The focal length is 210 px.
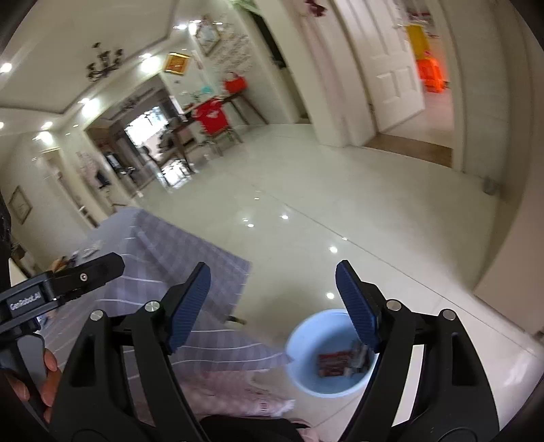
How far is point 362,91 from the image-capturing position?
1.268 metres

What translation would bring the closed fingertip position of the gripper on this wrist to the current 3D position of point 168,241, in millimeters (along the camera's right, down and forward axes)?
(-220, 31, 262)

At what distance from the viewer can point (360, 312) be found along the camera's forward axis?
79 millimetres

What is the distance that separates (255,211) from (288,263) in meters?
0.531

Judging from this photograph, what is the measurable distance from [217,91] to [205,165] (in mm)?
1866

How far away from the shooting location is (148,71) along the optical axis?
2945mm

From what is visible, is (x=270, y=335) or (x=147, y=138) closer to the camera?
(x=270, y=335)

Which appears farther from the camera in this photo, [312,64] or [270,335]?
[312,64]

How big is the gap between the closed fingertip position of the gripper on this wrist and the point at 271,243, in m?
1.006

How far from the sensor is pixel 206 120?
2.463 m

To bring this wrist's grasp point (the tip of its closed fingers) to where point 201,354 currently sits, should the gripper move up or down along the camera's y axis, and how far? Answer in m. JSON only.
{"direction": "down", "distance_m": 0.193}

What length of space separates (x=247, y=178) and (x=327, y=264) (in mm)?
1190

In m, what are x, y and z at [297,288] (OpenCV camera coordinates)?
(0.102, 0.340, 0.852)

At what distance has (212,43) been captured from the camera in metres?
2.417

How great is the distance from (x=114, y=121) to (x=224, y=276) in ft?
17.008

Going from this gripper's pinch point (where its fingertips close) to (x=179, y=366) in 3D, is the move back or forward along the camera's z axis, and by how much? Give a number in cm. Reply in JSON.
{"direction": "forward", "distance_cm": 10.5}

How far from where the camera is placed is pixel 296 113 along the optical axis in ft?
8.200

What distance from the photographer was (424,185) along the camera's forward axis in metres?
0.927

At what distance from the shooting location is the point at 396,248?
2.534 ft

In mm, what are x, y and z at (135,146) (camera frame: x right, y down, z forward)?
(-3246, -1485, 3995)

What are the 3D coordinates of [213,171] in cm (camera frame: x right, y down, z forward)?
(-72.4, -45.5, 241.9)

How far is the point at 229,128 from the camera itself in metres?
2.700

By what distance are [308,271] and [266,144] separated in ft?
5.821

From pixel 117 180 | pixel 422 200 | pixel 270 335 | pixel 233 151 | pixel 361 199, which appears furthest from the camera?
pixel 117 180

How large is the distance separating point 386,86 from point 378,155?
609 mm

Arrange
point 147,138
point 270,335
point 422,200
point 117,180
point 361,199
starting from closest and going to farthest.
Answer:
point 270,335, point 422,200, point 361,199, point 117,180, point 147,138

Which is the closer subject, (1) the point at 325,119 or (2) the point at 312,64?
(2) the point at 312,64
